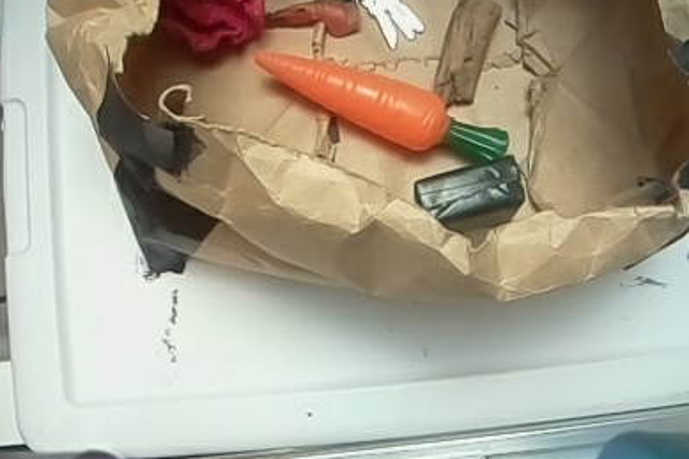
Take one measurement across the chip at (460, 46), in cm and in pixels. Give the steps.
Physical size ~ 2.3 cm
Endpoints: (443, 41), (485, 54)
Apparent size = sqrt((485 - 443)**2 + (54 - 41)**2) = 44 px
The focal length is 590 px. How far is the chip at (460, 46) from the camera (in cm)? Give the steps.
Depth = focal length * physical size / apparent size = 590 * 2.3 / 44 = 30.8 cm
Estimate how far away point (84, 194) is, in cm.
29.9
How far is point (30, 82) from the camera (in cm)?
30.4
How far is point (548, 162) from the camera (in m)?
0.29
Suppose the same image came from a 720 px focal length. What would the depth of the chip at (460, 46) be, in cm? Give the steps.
Depth = focal length * physical size / apparent size = 720 * 2.3 / 44 = 37.6 cm
